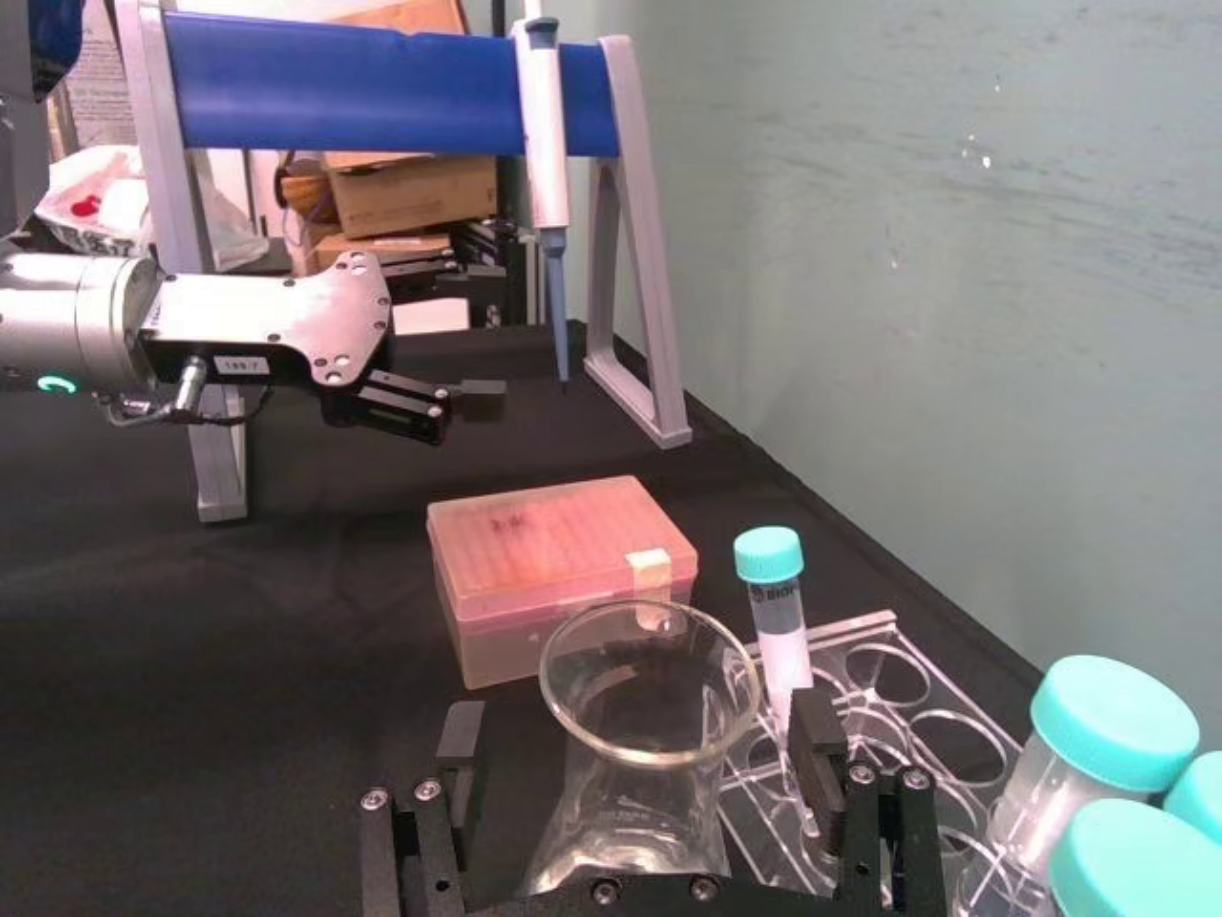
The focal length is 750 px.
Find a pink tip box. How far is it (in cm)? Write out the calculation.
Pixel: (524, 558)
Opposite edges: (441, 597), (695, 555)
Span in the image = sqrt((695 - 441)**2 + (597 - 555)**2) = 257 px
Physical span ~ 12.1 cm
Distance from the camera = focal length * physical span / span in the image = 750 * 12.1 / 257 = 35.3 cm
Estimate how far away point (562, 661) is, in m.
0.158
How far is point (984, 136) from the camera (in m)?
0.660
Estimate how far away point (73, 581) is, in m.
0.399
